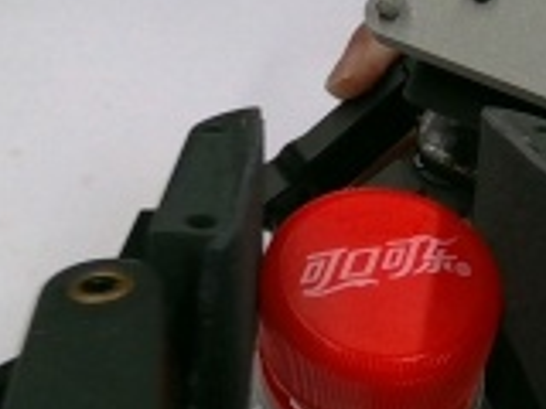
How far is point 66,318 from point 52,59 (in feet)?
1.32

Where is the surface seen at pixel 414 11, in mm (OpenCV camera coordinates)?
(26, -36, 135)

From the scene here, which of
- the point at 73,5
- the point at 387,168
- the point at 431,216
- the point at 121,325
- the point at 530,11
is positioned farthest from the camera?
the point at 73,5

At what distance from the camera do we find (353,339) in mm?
90

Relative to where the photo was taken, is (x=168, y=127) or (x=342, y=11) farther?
(x=342, y=11)

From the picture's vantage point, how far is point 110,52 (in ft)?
1.49

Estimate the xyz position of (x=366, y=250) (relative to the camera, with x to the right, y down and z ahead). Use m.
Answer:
(0.013, 0.006, 0.099)

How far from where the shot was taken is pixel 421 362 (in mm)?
89

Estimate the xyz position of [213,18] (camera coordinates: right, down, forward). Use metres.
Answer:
(-0.039, -0.124, 0.490)

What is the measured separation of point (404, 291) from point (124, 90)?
36.2 cm

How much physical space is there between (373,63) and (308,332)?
0.353ft

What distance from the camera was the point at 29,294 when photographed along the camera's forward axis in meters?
0.34

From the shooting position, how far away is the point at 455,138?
172 millimetres

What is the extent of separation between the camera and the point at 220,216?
0.08 meters

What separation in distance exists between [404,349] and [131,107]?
355 mm

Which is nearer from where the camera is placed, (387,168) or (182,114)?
(387,168)

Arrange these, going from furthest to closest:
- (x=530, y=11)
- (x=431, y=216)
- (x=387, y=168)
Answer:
(x=387, y=168), (x=530, y=11), (x=431, y=216)

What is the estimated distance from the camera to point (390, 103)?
18.4 cm

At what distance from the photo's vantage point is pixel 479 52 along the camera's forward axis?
0.425 feet

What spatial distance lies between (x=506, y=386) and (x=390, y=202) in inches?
3.03

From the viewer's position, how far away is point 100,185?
0.38 meters

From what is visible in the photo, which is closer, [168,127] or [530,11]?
[530,11]

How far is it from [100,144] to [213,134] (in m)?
0.31
